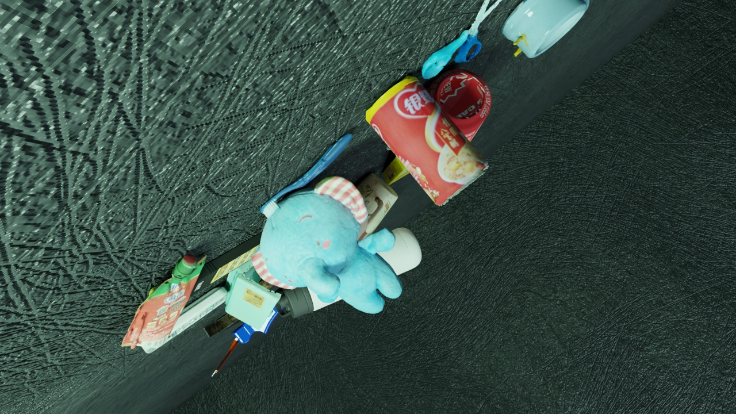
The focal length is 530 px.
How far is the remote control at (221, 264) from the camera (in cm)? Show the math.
Edges: (193, 289), (260, 239)
True span across the view ~ 10.6 cm
Apparent span = sqrt((260 - 193)**2 + (289 - 239)**2) = 84 px
Distance = focal length * true span / apparent span = 530 * 10.6 / 84 = 66.9 cm
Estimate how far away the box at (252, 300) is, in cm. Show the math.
Edges: (227, 277), (275, 306)
True span across the view ~ 8.5 cm
Apparent span = sqrt((275 - 227)**2 + (306 - 277)**2) = 56 px
Distance = focal length * true span / apparent span = 530 * 8.5 / 56 = 80.4 cm
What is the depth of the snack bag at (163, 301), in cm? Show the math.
Edges: (187, 254), (133, 348)
True span across the view ~ 11.8 cm
Apparent span = sqrt((187 - 133)**2 + (348 - 254)**2) = 108 px
Distance = focal length * true span / apparent span = 530 * 11.8 / 108 = 57.9 cm
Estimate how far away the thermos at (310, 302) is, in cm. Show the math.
Edges: (282, 315), (418, 240)
True span across the view ~ 24.3 cm
Apparent span = sqrt((418 - 282)**2 + (315 - 240)**2) = 155 px
Distance = focal length * true span / apparent span = 530 * 24.3 / 155 = 83.1 cm
